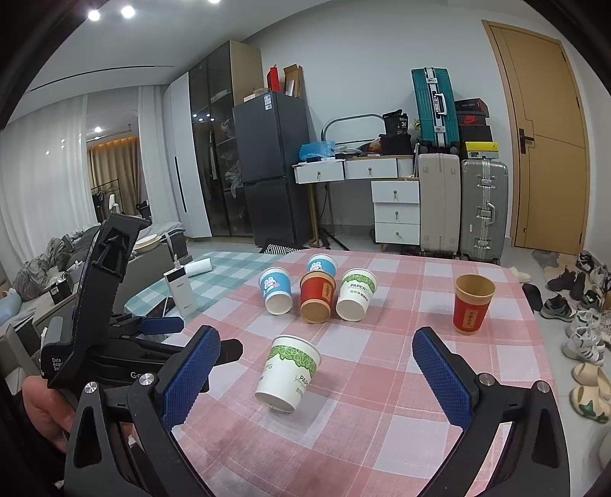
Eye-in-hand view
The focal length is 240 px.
Suppose the planner flips the frame vertically. Which side, right or left, holds the phone?

Left

To keep the phone from colliding with the red cup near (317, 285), which sideways direction in the image should it not be moved, right or left?

Right

If the red cup were put where the dark refrigerator is and the dark refrigerator where the red cup is, would the dark refrigerator be moving away from the camera?

No

If the picture were mirrored top-to-bottom, would the red cup then sit nearer the bottom edge than the dark refrigerator?

No

With fake shallow focus locked on the nearest part of the scene, which of the dark refrigerator or the red cup would look softer?

The dark refrigerator

